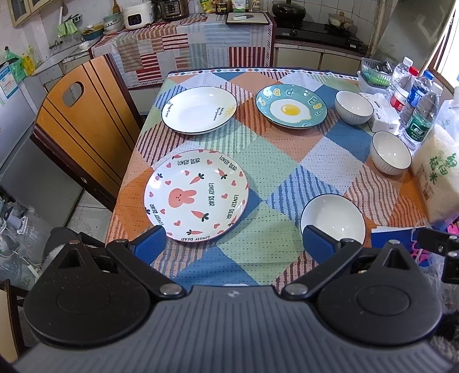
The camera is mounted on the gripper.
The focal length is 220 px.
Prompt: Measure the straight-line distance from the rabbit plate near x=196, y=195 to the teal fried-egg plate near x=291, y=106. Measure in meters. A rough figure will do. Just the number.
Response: 0.36

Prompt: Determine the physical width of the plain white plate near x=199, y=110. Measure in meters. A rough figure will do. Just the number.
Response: 0.20

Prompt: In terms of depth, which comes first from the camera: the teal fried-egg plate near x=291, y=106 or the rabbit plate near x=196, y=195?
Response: rabbit plate

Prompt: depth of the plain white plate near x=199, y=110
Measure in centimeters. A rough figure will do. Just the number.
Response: 56

